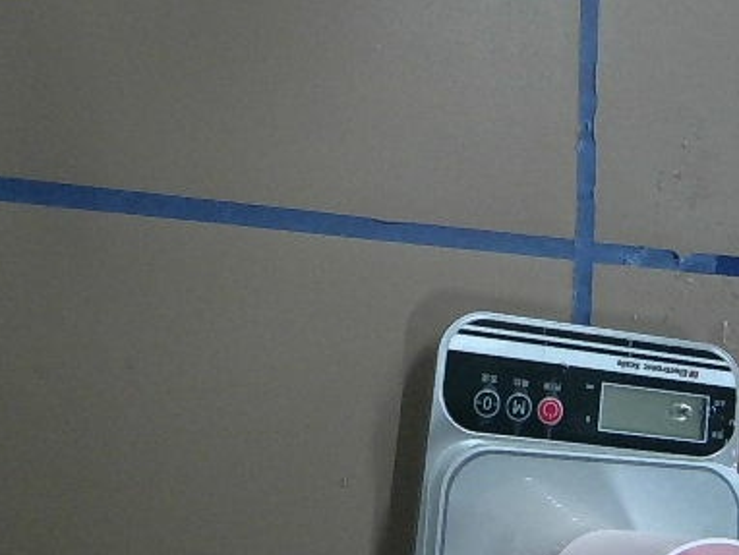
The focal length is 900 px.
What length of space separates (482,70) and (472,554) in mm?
216

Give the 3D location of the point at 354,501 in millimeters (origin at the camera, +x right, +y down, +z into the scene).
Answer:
(-6, 96, 388)

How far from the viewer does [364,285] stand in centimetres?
39.7

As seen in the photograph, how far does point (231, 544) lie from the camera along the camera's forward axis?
37.6 cm

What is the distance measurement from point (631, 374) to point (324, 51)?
200 millimetres

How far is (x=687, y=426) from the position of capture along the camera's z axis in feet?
1.322

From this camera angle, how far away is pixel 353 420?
39.1 centimetres

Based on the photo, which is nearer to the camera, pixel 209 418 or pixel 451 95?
pixel 209 418

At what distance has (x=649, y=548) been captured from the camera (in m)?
0.309

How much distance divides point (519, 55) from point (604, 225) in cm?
9.1

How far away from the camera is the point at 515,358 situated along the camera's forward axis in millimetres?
390

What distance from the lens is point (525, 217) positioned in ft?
1.363

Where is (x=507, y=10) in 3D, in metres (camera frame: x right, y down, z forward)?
(0.066, -0.128, 0.423)

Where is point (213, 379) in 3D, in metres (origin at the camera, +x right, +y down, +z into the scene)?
(-0.064, 0.042, 0.380)

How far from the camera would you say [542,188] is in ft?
1.374

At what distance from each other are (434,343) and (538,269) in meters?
0.061

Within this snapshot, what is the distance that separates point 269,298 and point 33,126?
0.118 m

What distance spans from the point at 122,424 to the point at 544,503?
17.5 cm

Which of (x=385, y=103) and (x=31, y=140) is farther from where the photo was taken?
(x=385, y=103)

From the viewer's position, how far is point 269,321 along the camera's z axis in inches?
15.24

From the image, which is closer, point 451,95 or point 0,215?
point 0,215
